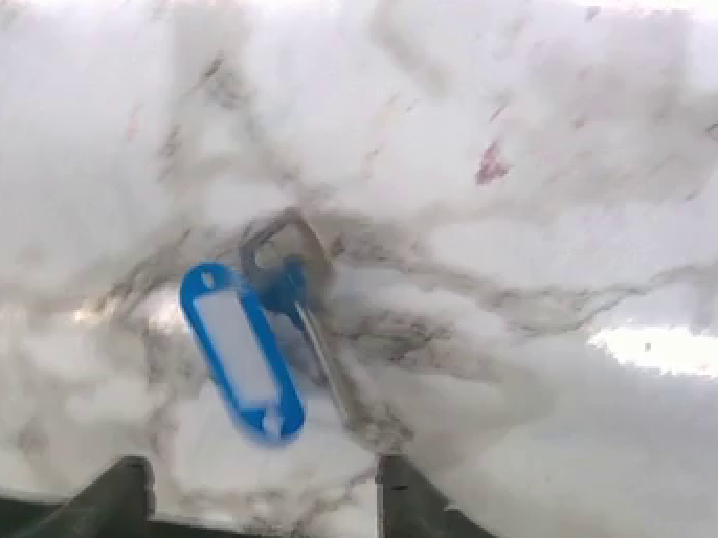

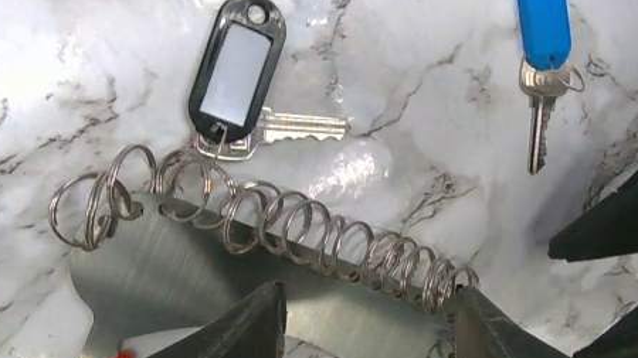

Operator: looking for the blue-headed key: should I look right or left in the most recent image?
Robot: right
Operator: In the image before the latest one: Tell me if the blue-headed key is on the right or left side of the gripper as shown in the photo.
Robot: left
